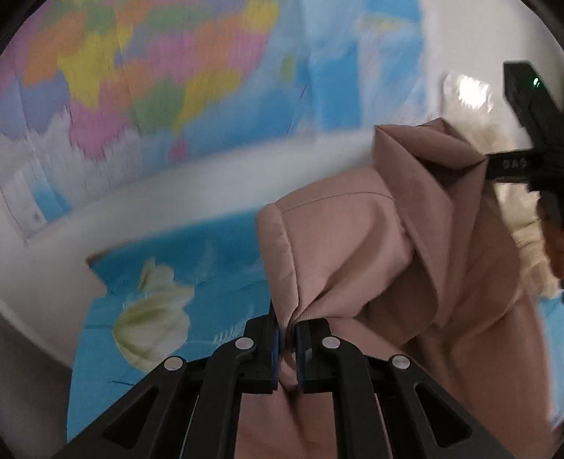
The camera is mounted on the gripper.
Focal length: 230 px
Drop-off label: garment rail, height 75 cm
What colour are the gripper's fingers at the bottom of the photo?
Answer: They are black.
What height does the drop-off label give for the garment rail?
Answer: 75 cm
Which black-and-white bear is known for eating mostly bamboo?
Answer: The giant panda
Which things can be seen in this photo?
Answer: A crumpled piece of clothing, black gripper fingers, and brightly patterned sheets or posters behind them are in view.
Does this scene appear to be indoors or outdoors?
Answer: Indoors
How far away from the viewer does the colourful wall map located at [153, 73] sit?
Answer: It's 7.4 inches away.
